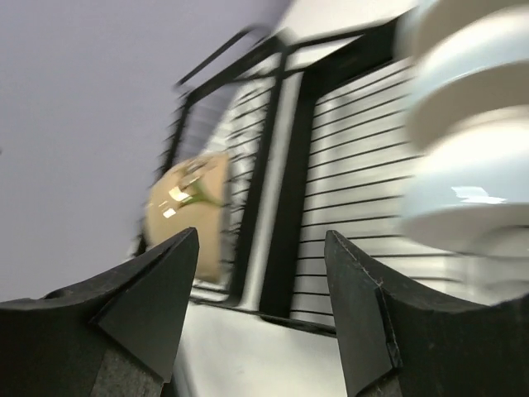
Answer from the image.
How far does the white bowl at [474, 74] sit to either side of the jaws?

4.3 in right.

How far is the white bowl at [474, 74] beyond where the jaws currently end, along the gripper axis?

About 2.9 in.

